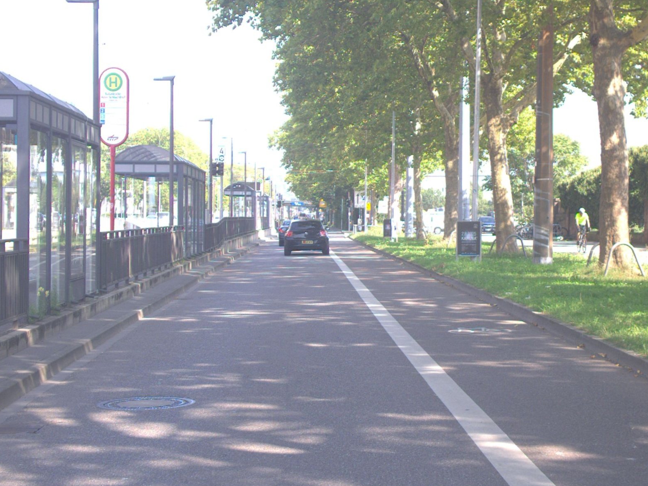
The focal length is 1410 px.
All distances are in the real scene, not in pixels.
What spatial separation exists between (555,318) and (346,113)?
5582 centimetres

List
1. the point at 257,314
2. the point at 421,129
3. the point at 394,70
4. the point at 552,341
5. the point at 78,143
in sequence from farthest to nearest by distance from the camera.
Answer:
the point at 421,129, the point at 394,70, the point at 257,314, the point at 78,143, the point at 552,341

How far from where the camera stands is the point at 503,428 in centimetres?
997

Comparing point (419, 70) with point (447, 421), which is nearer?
point (447, 421)

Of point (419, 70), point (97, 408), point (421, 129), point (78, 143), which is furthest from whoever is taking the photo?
point (421, 129)

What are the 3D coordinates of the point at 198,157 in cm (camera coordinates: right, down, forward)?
(-357, -240, 4013)

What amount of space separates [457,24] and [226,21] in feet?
62.8

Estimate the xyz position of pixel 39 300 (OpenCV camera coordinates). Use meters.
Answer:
(-3.12, 0.62, 15.51)

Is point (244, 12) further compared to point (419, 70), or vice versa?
point (419, 70)

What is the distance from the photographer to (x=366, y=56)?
47.8 m

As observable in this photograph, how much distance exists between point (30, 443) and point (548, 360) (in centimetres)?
644

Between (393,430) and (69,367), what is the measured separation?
497 centimetres

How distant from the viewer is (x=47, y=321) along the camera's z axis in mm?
15901

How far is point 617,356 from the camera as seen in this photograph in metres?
14.4

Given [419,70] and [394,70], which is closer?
[394,70]

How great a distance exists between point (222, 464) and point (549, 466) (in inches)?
79.1

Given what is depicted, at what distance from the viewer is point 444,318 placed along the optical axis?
20.2 meters

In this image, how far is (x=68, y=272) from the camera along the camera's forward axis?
57.5ft

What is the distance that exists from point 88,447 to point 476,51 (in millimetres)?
35959

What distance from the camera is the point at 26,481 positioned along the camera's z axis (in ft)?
27.6

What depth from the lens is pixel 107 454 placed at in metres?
9.18

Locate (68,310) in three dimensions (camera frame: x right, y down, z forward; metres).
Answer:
(-3.09, 0.81, 17.11)

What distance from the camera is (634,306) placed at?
19.8 m
